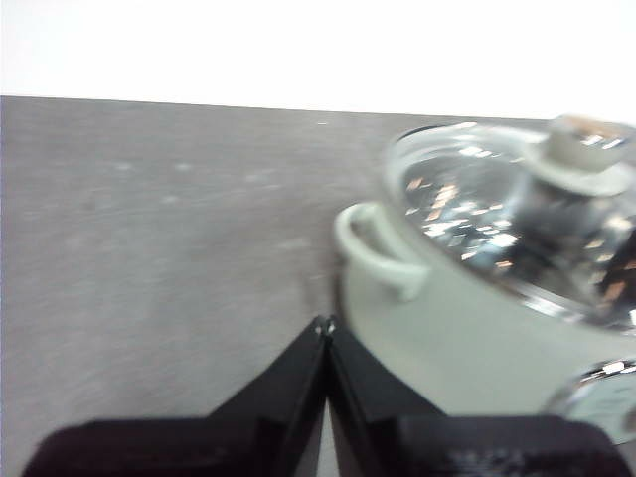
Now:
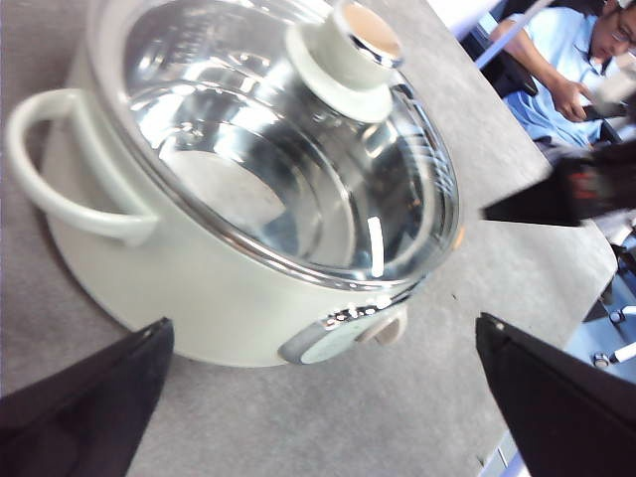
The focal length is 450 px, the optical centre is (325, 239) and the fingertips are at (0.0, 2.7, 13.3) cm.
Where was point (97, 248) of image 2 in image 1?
[380, 309]
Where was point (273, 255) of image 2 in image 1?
[535, 297]
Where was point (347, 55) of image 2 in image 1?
[576, 147]
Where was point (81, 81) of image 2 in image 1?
[377, 197]
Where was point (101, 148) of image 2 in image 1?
[392, 231]
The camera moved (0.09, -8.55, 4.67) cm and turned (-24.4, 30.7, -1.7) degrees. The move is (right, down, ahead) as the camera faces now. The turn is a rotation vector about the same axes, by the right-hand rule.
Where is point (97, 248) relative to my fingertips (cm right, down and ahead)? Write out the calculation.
Match in image 1: (380, 309)
Lens distortion: small
Without the rotation = (380, 309) rotated by (24.4, -30.7, 1.7) degrees = (122, 104)
Parallax in y = 104 − 248 = -144 px
Pixels from centre = 104 − 239 = -135 px
Depth = (focal length × move down − pixels from centre × move ahead) ÷ parallax = (450 × (-8.55) − (-135) × 4.67) ÷ (-144) = (-3847.5 − (-630.45)) ÷ (-144) = -3217.05 ÷ (-144) = 22.3 cm
Right of the camera ≈ -11.2 cm
Down from the camera ≈ 0.5 cm
From the fingertips = (right, down, depth) − fingertips = (-11.2, 0.5, 22.3) − (0.0, 2.7, 13.3) = (-11.2, -2.2, 9.0) cm
Between the fingers? no
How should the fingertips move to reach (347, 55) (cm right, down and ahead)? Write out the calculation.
Match in image 1: (576, 147)
Lens distortion: small
Without the rotation = (576, 147) rotated by (24.4, -30.7, 1.7) degrees = (334, -53)
Parallax in y = -53 − 55 = -108 px
Pixels from centre = -53 − 239 = -292 px
Depth = (focal length × move down − pixels from centre × move ahead) ÷ parallax = (450 × (-8.55) − (-292) × 4.67) ÷ (-108) = (-3847.5 − (-1363.64)) ÷ (-108) = -2483.86 ÷ (-108) = 23.0 cm
Right of the camera = (x − centre x) × depth ÷ focal length = (347 − 325) × 23.0 ÷ 450 = 1.1 cm
Down from the camera = (y − centre y) × depth ÷ focal length = (55 − 239) × 23.0 ÷ 450 = -9.4 cm
From the fingertips = (right, down, depth) − fingertips = (1.1, -9.4, 23.0) − (0.0, 2.7, 13.3) = (1.1, -12.1, 9.7) cm
Between the fingers? no
